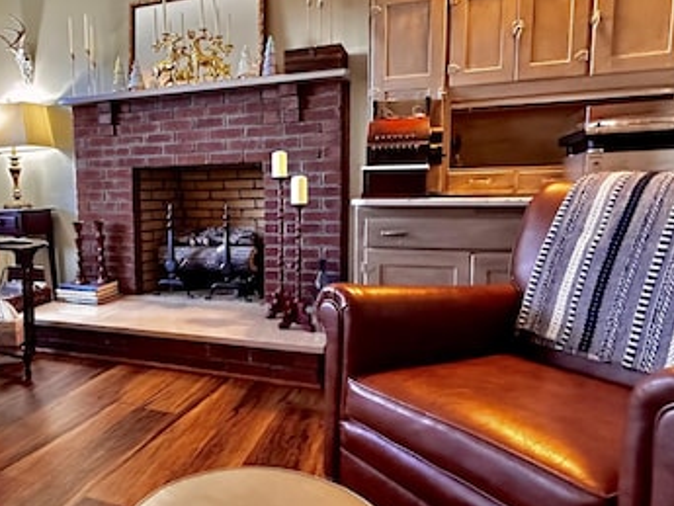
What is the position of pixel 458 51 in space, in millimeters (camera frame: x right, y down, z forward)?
(486, -879, 2427)

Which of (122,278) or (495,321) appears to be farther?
(122,278)

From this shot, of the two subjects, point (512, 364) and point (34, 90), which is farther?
point (34, 90)

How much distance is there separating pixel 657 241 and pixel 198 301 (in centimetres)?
225

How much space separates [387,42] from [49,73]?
2.22 m

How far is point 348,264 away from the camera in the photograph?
2.87 meters

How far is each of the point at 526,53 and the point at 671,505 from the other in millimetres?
2025

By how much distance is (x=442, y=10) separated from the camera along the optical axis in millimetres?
2412

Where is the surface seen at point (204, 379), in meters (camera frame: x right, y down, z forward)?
(-0.62, 0.57, 2.26)

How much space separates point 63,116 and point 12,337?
158 cm

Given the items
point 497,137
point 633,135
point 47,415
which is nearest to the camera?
point 47,415

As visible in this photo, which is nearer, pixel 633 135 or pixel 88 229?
pixel 633 135

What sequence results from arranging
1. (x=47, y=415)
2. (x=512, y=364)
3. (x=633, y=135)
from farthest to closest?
(x=633, y=135), (x=47, y=415), (x=512, y=364)

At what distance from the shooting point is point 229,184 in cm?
324

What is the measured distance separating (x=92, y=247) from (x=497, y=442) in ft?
9.15

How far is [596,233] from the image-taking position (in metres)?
1.45

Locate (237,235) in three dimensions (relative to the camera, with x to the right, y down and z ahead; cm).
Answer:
(-64, -11, 313)

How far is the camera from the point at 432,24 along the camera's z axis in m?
2.43

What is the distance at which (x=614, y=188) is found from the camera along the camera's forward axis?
58.8 inches

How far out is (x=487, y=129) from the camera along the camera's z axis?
2727 mm

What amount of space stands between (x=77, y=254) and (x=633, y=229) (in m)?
2.95

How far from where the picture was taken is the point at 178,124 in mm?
2901

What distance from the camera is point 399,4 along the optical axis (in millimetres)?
2438
